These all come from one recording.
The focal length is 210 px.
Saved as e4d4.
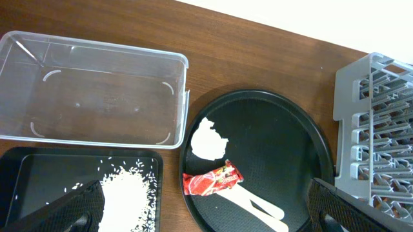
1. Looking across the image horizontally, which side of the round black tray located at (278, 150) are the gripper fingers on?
Left
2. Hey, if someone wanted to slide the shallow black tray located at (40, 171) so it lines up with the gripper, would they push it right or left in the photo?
Right
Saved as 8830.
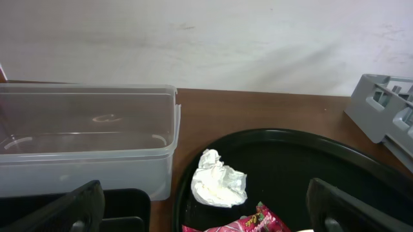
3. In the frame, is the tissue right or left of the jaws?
Right
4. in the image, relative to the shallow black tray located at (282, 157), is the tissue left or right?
Left
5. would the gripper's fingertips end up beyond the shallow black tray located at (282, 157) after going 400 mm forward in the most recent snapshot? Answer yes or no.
Yes
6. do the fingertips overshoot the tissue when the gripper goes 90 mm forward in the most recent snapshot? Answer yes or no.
No
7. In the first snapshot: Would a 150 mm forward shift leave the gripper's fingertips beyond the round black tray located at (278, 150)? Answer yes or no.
No
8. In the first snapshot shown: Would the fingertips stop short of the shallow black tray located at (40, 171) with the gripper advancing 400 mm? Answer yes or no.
No
